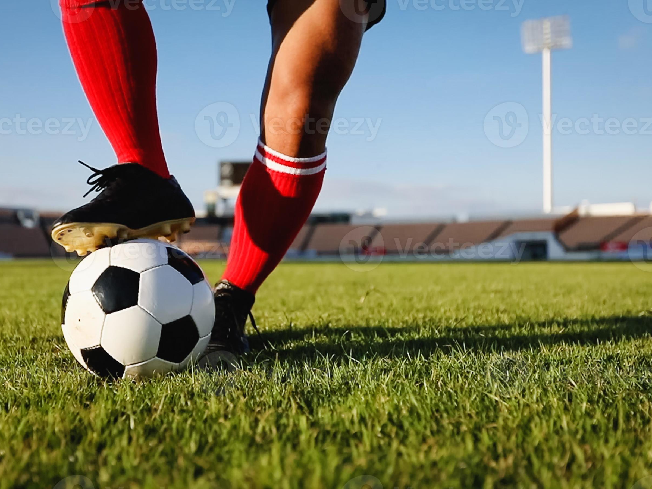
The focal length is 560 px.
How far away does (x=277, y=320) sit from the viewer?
2.91 meters

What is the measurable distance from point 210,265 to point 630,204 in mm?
30021

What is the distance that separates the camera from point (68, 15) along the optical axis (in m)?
1.69

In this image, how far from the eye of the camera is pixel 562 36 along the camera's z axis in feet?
114

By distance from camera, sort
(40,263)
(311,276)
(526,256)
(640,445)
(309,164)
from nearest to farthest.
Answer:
(640,445), (309,164), (311,276), (40,263), (526,256)

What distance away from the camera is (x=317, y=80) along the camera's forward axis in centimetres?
172

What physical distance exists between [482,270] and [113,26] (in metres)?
11.5

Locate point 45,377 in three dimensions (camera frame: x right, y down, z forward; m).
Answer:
(-0.77, 0.36, 1.48)

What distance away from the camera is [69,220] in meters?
1.47

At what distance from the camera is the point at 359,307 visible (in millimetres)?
3682

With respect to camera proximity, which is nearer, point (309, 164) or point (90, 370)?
point (90, 370)

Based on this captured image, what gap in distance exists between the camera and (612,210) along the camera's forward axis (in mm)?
37852

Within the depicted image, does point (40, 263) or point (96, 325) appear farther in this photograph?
point (40, 263)

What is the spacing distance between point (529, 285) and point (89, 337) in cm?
601

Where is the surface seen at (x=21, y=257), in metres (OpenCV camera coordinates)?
(-18.91, 0.82, 33.57)

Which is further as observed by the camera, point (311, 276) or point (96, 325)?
point (311, 276)

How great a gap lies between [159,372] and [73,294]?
36 centimetres

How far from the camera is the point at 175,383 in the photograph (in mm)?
1405

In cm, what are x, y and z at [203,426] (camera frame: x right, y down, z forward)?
(-24, 36, 108)

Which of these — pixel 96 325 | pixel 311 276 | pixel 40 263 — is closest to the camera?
pixel 96 325

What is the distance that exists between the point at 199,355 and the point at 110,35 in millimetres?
1027

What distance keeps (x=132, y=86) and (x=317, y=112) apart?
60cm

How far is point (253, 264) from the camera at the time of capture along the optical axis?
198 cm
